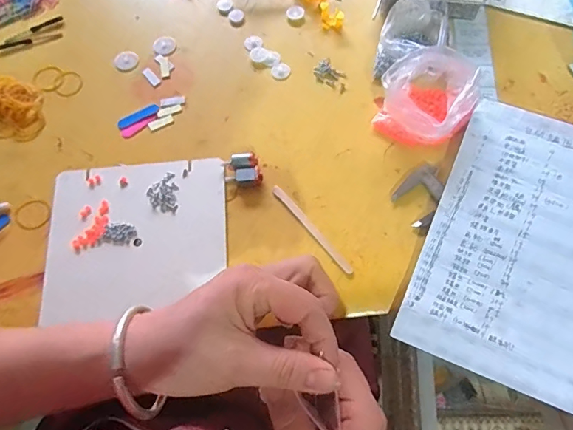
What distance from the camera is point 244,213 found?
1.508 ft

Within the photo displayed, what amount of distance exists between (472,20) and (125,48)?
42.6 centimetres

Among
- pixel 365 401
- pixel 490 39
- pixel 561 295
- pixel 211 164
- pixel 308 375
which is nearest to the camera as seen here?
pixel 308 375

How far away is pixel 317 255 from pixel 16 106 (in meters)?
0.387

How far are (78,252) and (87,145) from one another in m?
0.128

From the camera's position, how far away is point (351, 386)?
299 millimetres

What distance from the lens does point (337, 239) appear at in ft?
1.443

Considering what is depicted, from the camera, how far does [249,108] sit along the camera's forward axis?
0.512m

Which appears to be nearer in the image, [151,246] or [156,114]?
[151,246]

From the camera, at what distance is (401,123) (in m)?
0.463

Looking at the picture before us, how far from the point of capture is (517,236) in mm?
413

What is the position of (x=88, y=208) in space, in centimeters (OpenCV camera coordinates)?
(-20.4, -0.6, 46.8)

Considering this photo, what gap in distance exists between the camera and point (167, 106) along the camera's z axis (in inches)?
20.33

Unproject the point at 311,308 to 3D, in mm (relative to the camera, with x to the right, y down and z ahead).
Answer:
(16, 58, 267)

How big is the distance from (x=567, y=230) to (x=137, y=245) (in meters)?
0.426

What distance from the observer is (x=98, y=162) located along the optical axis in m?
0.497

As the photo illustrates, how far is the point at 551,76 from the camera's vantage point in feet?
1.653

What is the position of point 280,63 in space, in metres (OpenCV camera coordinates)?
(-0.007, -0.180, 0.532)

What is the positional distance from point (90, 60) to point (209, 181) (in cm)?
23.4

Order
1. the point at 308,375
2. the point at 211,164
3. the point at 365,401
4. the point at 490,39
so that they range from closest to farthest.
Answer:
the point at 308,375, the point at 365,401, the point at 211,164, the point at 490,39

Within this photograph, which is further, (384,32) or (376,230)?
(384,32)

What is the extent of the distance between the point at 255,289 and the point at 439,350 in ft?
0.723

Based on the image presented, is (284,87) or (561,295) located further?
(284,87)
